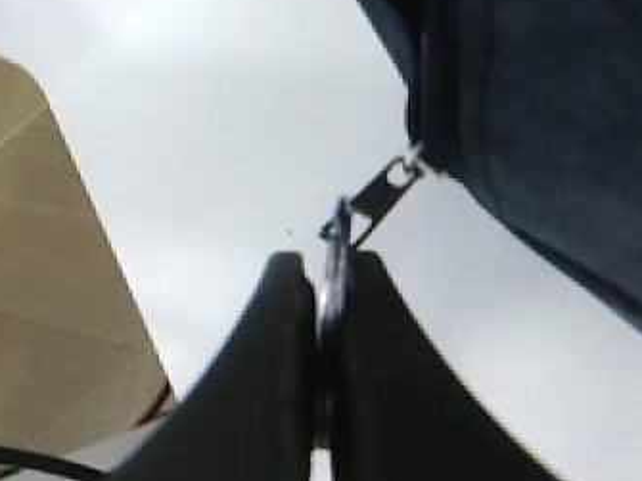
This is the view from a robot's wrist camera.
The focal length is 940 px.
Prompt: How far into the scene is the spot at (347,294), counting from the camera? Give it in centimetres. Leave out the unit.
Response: 10.5

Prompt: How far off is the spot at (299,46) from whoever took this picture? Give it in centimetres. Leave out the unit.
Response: 30.9

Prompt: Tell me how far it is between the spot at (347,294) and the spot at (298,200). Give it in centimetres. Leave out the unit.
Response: 19.4

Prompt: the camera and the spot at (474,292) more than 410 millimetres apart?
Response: No

